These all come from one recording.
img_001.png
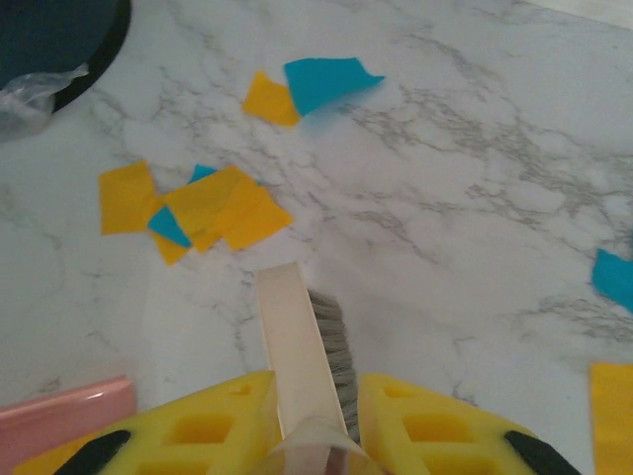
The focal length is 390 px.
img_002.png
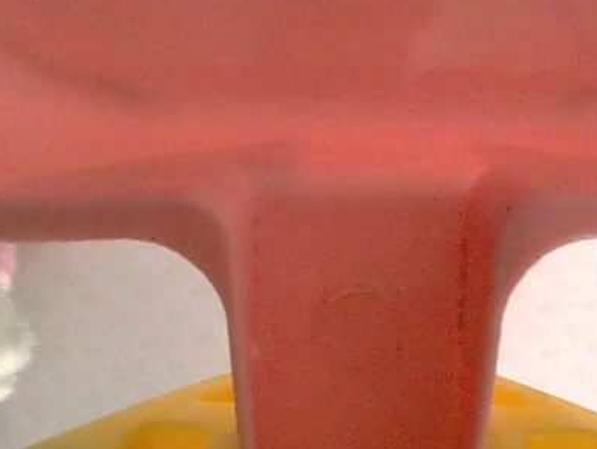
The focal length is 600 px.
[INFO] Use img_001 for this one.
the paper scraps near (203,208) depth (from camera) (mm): 273
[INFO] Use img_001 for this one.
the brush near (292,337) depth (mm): 163
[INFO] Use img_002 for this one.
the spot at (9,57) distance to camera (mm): 81
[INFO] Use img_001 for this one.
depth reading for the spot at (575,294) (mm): 249
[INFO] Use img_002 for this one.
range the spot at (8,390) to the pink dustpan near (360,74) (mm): 780
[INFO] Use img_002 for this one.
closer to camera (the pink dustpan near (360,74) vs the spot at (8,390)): pink dustpan near (360,74)
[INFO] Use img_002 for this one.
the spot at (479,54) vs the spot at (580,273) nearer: spot at (479,54)
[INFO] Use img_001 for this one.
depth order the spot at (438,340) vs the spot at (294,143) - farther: spot at (294,143)
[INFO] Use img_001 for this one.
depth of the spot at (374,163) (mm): 286
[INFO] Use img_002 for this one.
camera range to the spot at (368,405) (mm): 67
